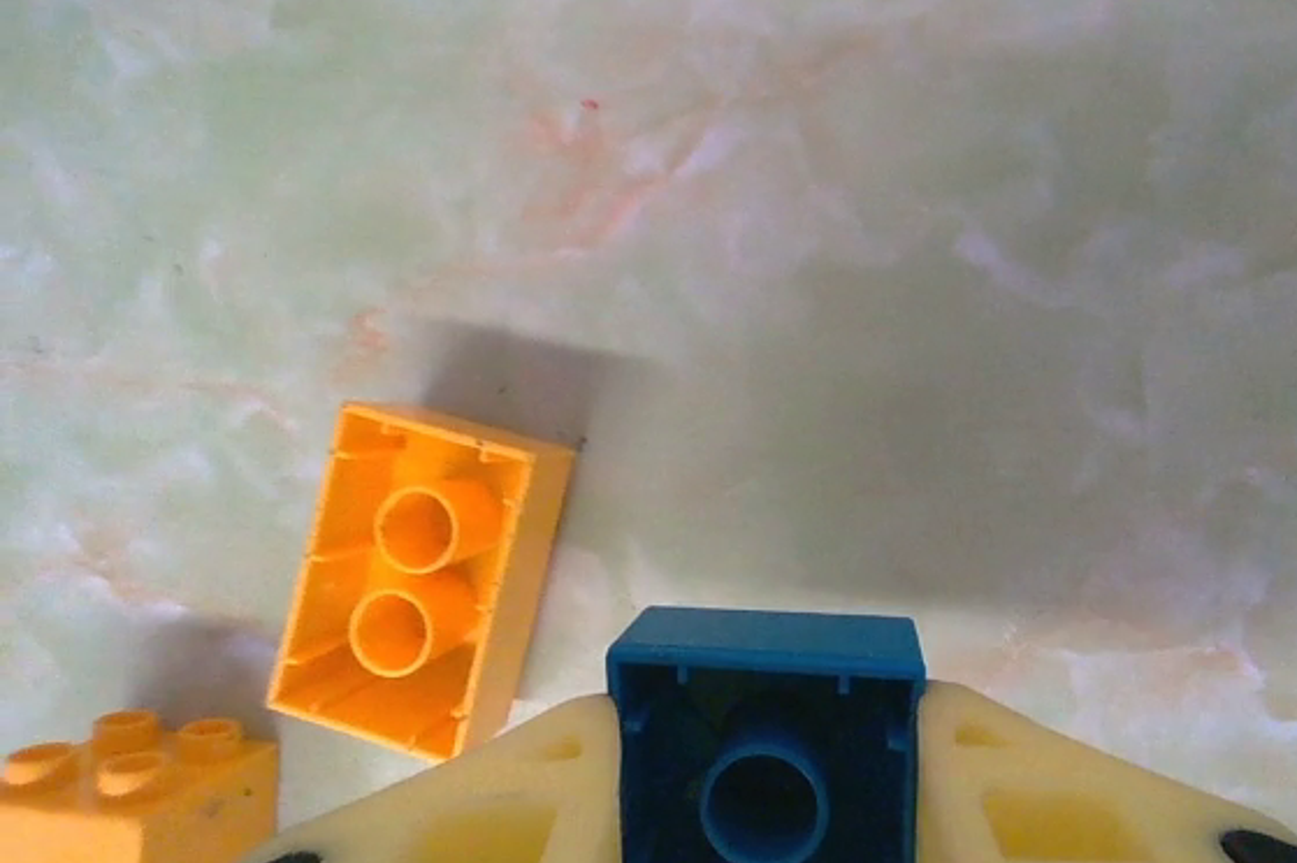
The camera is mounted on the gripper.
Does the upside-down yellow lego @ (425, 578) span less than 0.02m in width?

No

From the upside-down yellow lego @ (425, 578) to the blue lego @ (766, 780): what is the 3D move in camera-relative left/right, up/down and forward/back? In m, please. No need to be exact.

0.05m to the right, 0.01m down and 0.05m back

